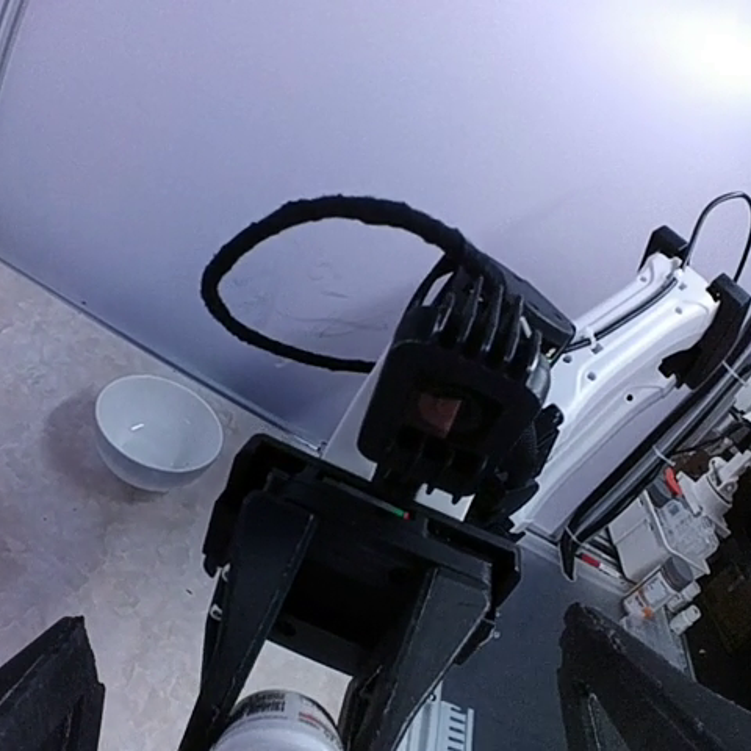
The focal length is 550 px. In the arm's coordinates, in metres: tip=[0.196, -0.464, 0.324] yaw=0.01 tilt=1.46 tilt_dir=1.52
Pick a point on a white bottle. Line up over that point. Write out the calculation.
White bottle: pixel (273, 720)
Going straight down, the gripper lands at: (266, 703)
Gap right in the image ≈ 0.001 m
Gap up in the image ≈ -0.005 m
Image right, in the arm's axes = (cos(yaw), sin(yaw)) = (cos(0.01), sin(0.01)) = (1.000, 0.010)
Image up, in the arm's axes = (-sin(yaw), cos(yaw)) = (-0.010, 1.000)
Move = gap right · image right + gap up · image up = 0.001 · (1.000, 0.010) + (-0.005) · (-0.010, 1.000) = (0.001, -0.005) m
New position = tip + move = (0.196, -0.464) + (0.001, -0.005) = (0.197, -0.469) m
Length of the move = √(0.001² + (-0.005)²) = 0.005 m
Lined up before moving (within 0.02 m)? 0.005 < 0.02, so yes
